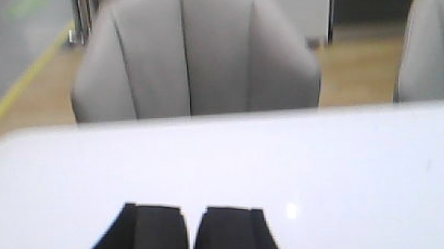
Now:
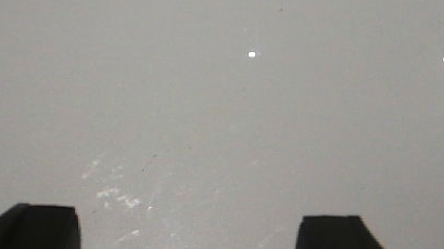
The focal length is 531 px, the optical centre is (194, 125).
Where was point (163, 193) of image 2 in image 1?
out of view
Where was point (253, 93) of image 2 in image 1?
out of view
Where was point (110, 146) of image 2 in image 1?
out of view
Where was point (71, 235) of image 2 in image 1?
on the gripper
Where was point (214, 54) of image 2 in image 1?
hidden
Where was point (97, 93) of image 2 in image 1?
out of view
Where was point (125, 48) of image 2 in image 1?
hidden
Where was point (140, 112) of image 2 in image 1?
out of view
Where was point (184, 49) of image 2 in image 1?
hidden
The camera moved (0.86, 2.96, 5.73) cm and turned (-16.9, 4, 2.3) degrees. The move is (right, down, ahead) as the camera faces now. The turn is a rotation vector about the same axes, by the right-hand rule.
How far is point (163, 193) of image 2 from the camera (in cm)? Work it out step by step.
Same point in image 1: out of view, so can't triangulate
Estimated depth ≈ 42.4 cm
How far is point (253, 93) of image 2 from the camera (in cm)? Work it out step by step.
Same point in image 1: out of view, so can't triangulate
Estimated depth ≈ 50.5 cm
